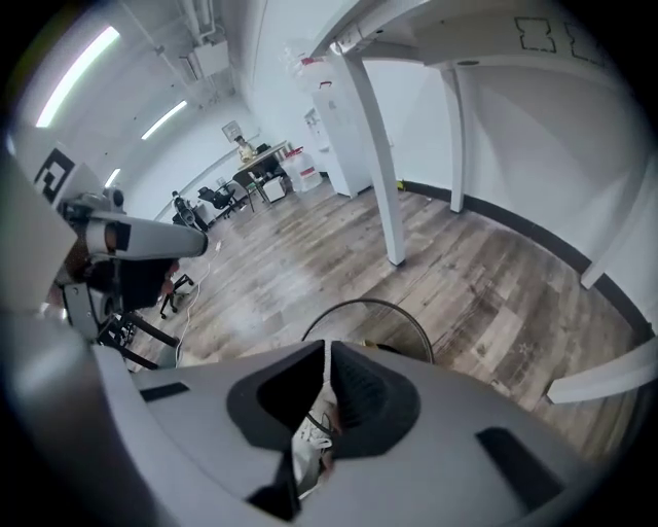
Query: Please report the distance between the lens and the point at (309, 165). In centimeters, please.
Result: 176.6 cm
Query: Please report the distance between the lens and the point at (206, 187). In centimeters, please.
Result: 310.2 cm
Query: Please report the distance between the lens and the point at (234, 335). In centimeters, please.
Result: 71.3 cm
